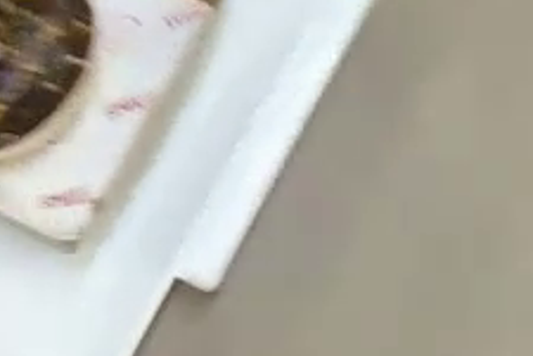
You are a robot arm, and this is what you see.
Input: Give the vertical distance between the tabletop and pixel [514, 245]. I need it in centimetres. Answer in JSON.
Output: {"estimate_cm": 0.0}
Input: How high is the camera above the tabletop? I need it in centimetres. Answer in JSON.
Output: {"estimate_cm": 33.1}
